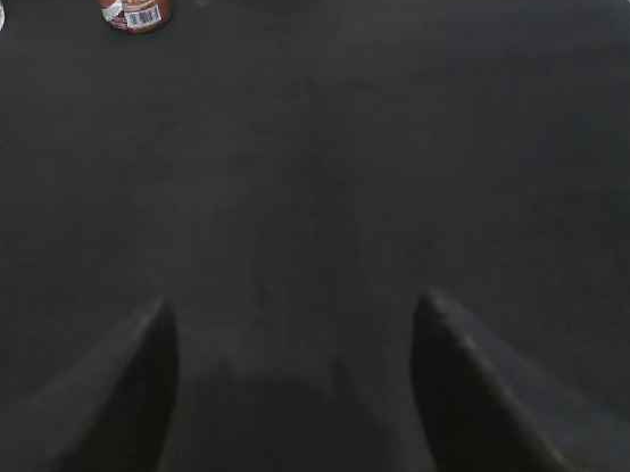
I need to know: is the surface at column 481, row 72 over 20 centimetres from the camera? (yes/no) Yes
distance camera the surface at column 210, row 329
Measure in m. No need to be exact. Roughly 0.25 metres from the viewpoint.
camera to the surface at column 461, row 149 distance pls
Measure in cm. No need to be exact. That's 32 centimetres.
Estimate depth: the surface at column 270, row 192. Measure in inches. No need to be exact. 12 inches or so.
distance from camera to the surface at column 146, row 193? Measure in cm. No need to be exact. Maybe 30 centimetres.
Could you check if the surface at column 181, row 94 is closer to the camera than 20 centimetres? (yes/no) No
